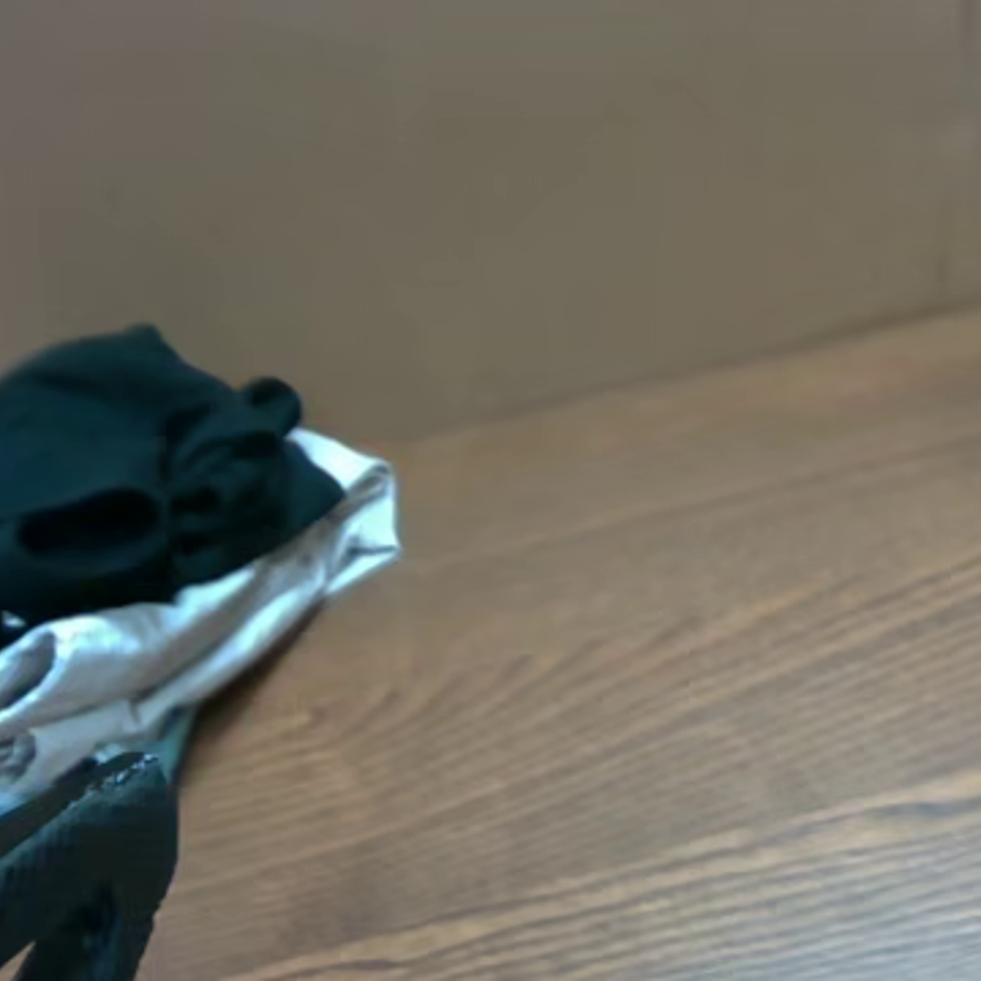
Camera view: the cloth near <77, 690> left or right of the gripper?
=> Left
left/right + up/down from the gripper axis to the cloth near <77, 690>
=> 0.186 m left, 0.127 m down
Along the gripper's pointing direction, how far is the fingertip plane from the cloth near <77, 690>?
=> Approximately 0.177 m
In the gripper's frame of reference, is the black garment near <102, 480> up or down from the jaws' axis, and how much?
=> 0.074 m down
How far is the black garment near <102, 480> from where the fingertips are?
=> Approximately 0.317 m
